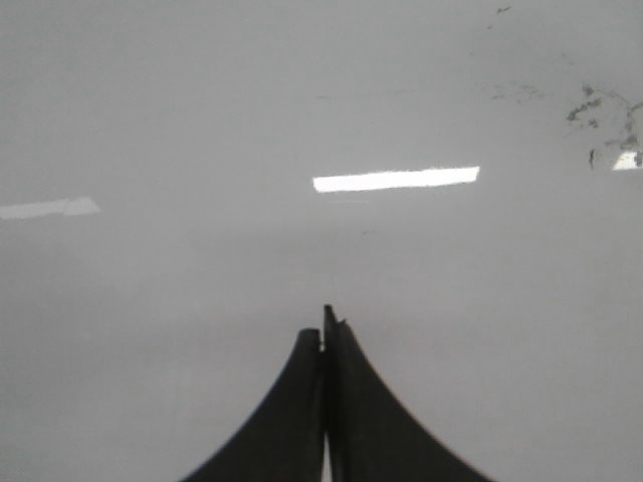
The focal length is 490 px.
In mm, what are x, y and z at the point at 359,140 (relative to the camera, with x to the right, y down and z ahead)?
(30, -66, 363)

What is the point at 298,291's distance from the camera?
1.219 feet

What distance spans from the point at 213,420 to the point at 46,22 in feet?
1.067

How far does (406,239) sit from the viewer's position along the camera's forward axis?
0.365m

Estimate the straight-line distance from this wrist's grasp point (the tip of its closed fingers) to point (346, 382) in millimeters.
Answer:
29

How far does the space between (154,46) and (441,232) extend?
0.829 feet

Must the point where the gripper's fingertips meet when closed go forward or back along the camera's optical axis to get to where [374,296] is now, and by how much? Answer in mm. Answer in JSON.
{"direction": "forward", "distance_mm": 252}

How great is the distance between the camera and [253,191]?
369mm

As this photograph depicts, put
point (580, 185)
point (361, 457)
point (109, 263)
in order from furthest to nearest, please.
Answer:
point (109, 263) > point (580, 185) > point (361, 457)

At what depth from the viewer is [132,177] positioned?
0.375 metres

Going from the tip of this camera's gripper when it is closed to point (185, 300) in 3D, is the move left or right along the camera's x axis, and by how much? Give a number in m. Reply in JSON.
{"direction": "left", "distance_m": 0.104}

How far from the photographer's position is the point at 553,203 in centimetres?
35.7

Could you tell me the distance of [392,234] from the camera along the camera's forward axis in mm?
365

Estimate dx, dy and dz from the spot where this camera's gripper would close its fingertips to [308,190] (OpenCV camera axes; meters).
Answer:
(-0.010, -0.061, 0.250)

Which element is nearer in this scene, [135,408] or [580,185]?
[580,185]

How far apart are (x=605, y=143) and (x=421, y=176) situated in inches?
5.11

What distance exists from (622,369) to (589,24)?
0.810 feet

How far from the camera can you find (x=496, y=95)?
14.00 inches

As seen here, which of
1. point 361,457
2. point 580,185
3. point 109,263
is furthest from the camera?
point 109,263

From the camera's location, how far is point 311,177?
0.366 meters

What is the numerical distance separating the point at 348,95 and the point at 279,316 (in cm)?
17.2

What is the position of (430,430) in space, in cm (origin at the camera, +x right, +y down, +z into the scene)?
(8.4, 15.1, 37.4)

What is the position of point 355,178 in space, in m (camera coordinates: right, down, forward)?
(0.027, -0.038, 0.364)

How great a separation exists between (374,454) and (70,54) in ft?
1.302

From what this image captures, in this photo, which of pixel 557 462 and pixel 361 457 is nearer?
pixel 361 457

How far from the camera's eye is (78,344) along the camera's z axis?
384 mm
